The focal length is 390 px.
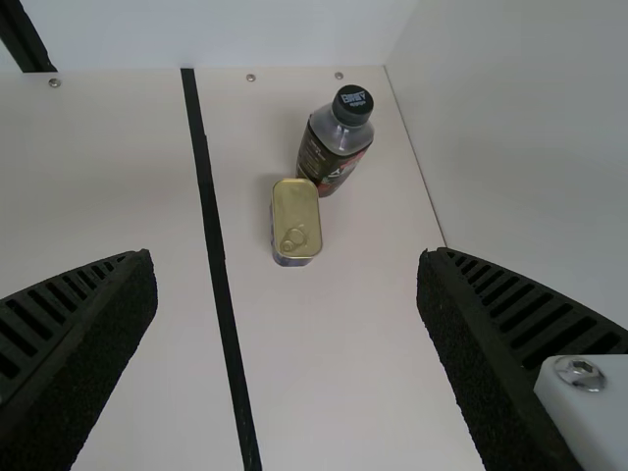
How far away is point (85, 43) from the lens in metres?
0.476

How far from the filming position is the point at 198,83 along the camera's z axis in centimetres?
54.6

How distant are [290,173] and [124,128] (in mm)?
224

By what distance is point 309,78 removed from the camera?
59.4 centimetres

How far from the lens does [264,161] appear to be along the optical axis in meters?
0.525

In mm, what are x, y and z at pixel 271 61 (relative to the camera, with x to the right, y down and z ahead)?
(-65, -260, 575)

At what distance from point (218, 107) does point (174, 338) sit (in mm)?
315

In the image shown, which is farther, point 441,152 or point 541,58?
point 441,152

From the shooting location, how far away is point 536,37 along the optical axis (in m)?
0.371

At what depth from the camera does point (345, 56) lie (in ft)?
1.971

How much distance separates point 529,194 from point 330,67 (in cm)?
36.5

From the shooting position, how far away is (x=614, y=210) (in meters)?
0.328

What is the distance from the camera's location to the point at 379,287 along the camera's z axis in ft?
1.633

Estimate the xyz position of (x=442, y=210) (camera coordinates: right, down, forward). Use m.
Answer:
(0.181, -0.035, 0.547)

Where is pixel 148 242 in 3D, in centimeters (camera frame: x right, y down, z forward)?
(-19.5, 0.9, 45.2)

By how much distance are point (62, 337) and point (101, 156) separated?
470 mm

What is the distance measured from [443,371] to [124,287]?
461 mm

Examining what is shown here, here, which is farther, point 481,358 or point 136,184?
point 136,184

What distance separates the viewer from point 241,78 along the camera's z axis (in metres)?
0.565

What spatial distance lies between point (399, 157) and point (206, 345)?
0.377m

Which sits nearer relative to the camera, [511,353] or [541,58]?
[511,353]

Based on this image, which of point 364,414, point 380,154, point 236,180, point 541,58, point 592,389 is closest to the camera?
point 592,389

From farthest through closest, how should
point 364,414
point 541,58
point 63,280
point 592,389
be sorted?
point 364,414 → point 541,58 → point 63,280 → point 592,389
